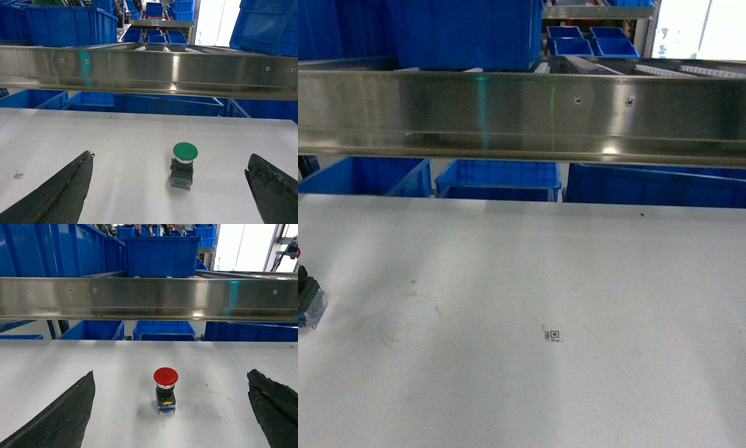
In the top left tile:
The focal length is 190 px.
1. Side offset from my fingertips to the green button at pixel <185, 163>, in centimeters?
4.1 cm right to line up with the green button at pixel <185, 163>.
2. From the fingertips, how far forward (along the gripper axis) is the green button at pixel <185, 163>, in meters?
Roughly 0.143 m ahead of the tips.
